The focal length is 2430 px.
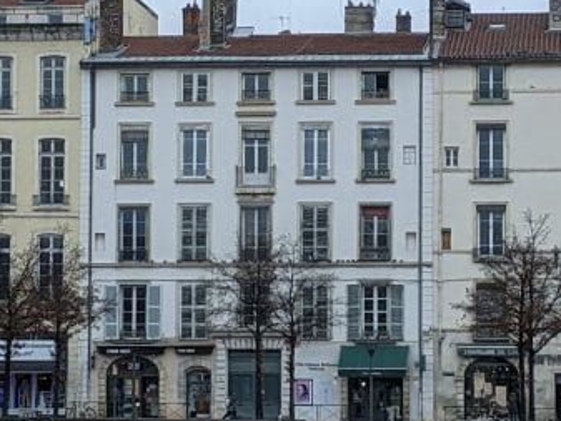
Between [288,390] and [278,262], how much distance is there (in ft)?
14.3

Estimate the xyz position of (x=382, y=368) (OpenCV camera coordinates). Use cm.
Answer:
(334, 520, 7996)

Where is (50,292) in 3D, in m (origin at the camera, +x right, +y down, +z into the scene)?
(-7.35, 2.61, 77.88)

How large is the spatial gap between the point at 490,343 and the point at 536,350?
4928 mm

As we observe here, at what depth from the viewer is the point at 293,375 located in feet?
252

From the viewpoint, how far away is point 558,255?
78025mm

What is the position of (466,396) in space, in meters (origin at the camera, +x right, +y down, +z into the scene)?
(6.13, 6.13, 80.04)

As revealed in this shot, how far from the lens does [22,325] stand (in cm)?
7459

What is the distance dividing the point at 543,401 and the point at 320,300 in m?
7.99

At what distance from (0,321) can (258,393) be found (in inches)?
342

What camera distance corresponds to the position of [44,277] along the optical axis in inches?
3120

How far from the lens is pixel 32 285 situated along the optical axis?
76.6m

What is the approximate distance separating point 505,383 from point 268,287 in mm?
9095

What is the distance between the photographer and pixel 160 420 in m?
78.0

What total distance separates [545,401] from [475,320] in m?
3.61

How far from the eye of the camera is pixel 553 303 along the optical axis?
75.5 meters

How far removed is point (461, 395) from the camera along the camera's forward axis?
79972mm

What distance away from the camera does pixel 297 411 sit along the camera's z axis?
79.6 metres
